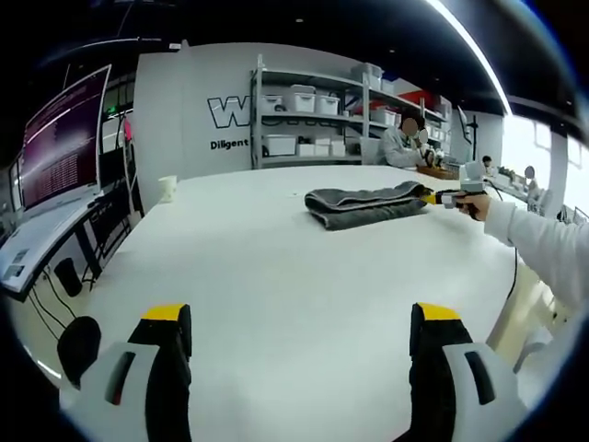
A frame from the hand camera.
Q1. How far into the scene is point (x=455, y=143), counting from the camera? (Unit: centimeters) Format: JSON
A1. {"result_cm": 388.6}

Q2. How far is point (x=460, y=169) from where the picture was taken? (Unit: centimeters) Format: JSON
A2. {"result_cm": 33.6}

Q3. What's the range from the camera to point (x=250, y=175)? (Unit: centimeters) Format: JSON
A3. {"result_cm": 97.5}

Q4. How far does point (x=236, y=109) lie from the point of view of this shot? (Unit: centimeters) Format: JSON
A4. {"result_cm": 226.2}

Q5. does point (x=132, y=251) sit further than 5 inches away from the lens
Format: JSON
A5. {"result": true}

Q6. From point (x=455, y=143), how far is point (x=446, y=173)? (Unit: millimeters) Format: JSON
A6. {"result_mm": 4776}

